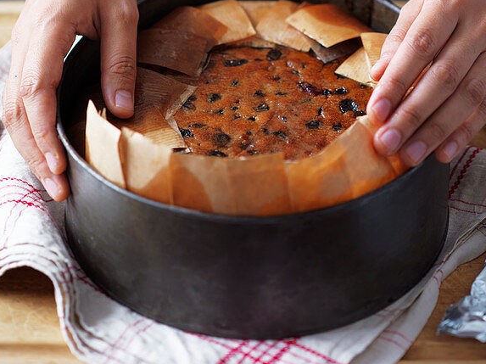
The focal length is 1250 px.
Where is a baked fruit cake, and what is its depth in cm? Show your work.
Position in the image: (247, 110)
Opposite edges: (87, 132), (367, 93)
Size in pixels = √((367 - 87)² + (132 - 93)²) = 283 px
True size ≈ 17.2 cm
Distance from the camera = focal length · true size / size in pixels = 1250 · 17.2 / 283 = 76.0 cm
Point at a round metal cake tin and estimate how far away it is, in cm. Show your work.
Position in the image: (251, 249)
Opposite edges: (69, 171), (432, 260)
Size in pixels = √((432 - 69)² + (260 - 171)²) = 374 px
True size ≈ 20.6 cm
Distance from the camera = focal length · true size / size in pixels = 1250 · 20.6 / 374 = 68.9 cm
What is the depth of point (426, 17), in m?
0.75
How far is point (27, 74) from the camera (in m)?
0.74
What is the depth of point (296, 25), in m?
0.83
